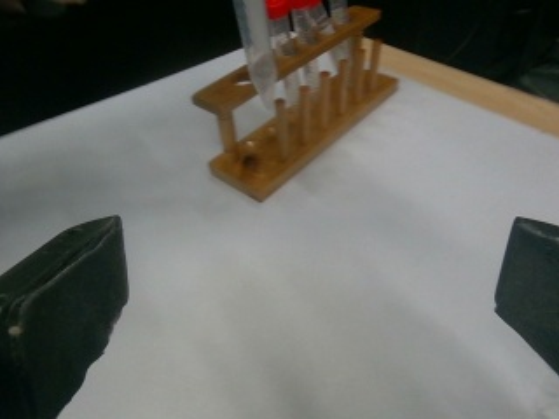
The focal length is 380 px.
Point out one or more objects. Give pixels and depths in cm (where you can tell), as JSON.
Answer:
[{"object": "rack", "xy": [299, 114], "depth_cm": 34.0}, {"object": "held tube", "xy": [257, 46]}]

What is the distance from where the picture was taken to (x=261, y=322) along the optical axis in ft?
0.83

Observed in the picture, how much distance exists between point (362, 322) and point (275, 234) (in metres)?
0.10

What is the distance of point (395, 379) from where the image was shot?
0.721 feet

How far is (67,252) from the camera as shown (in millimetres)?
71

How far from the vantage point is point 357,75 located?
0.39 metres

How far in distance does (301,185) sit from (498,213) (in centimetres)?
16.2

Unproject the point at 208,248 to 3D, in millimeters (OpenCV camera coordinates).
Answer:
(-56, 31, 301)

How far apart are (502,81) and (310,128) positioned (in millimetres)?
1551

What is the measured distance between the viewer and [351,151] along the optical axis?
1.230 feet

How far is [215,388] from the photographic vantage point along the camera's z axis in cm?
22.3

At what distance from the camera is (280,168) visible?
0.34 meters

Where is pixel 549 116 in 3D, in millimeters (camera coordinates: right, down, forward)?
(300, -104, 426)

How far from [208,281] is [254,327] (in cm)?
5.1

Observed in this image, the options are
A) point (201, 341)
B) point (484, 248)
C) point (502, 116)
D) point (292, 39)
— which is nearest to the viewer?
point (201, 341)

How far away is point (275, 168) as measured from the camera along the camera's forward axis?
1.120 feet

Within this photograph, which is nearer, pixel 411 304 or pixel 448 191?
pixel 411 304

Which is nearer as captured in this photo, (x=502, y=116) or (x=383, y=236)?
(x=383, y=236)
